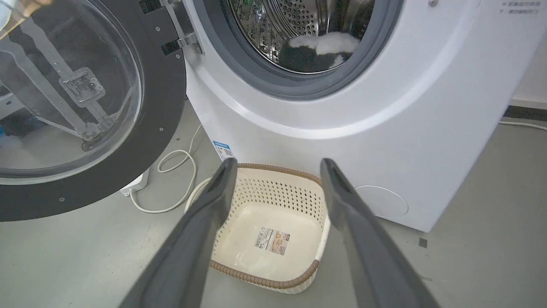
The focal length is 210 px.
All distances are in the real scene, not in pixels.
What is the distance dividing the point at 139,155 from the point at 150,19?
25.8 centimetres

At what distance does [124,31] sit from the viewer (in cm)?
33.9

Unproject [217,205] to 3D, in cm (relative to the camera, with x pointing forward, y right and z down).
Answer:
(8.2, -2.1, 2.1)

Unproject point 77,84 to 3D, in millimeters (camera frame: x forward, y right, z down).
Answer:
(317, -304, -106)

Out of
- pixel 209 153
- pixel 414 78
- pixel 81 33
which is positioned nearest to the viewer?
pixel 414 78

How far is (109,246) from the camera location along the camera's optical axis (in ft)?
2.077

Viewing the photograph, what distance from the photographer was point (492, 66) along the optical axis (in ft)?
0.685

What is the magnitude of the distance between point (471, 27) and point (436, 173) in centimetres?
21.9

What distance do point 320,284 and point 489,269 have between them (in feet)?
1.133

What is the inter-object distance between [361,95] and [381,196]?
0.230m

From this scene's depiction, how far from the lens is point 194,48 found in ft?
1.471

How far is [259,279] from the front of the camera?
33.7 centimetres

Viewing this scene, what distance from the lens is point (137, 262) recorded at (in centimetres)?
57.4

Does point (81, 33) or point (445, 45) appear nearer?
point (445, 45)

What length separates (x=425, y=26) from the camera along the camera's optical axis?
0.765 ft

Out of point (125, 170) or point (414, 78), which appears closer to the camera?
point (414, 78)

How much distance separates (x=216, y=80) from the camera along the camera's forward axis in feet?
1.600

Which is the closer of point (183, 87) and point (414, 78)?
point (414, 78)

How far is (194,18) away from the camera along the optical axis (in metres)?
0.400

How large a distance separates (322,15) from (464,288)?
2.469 feet

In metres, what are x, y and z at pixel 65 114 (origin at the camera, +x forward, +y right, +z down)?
(0.323, -0.328, -0.060)

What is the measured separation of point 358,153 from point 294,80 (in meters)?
0.191

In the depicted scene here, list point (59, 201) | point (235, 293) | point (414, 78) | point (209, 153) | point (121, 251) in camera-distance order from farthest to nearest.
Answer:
point (209, 153) > point (121, 251) > point (235, 293) > point (59, 201) > point (414, 78)
